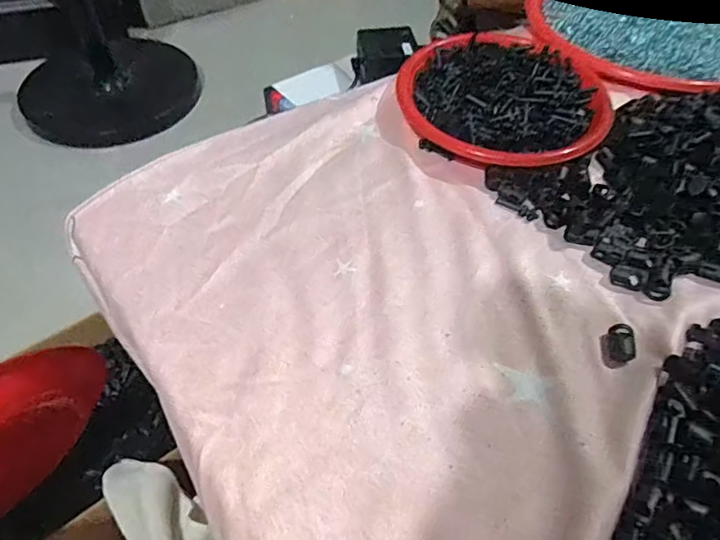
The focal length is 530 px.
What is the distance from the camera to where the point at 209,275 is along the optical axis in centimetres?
32.7

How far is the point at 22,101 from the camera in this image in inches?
47.64

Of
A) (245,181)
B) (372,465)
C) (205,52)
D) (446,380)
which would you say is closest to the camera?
(372,465)

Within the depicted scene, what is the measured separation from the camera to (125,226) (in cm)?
34.6

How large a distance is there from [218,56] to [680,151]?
1.394 metres

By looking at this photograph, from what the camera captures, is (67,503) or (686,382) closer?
(686,382)

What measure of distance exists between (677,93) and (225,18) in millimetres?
1335

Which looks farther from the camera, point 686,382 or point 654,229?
point 654,229

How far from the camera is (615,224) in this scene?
34.7cm

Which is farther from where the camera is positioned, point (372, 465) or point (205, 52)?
point (205, 52)

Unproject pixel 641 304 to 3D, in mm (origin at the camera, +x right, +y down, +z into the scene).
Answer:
(169, 20, 318)

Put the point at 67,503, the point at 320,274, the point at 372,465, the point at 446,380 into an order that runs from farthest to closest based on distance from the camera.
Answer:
the point at 67,503
the point at 320,274
the point at 446,380
the point at 372,465

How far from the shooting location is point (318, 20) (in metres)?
1.532

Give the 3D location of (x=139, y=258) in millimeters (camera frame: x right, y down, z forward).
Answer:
(-138, -7, 332)

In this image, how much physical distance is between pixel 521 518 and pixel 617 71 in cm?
36.9

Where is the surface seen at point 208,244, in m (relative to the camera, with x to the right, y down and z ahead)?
(-0.098, -0.017, 0.342)

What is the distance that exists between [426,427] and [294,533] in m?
0.082

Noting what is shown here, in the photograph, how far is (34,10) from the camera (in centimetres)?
121.9

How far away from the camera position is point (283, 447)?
26.2cm

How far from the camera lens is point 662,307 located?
313 millimetres

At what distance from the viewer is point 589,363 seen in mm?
295

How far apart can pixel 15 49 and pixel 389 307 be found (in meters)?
1.396

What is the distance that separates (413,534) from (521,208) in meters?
0.225
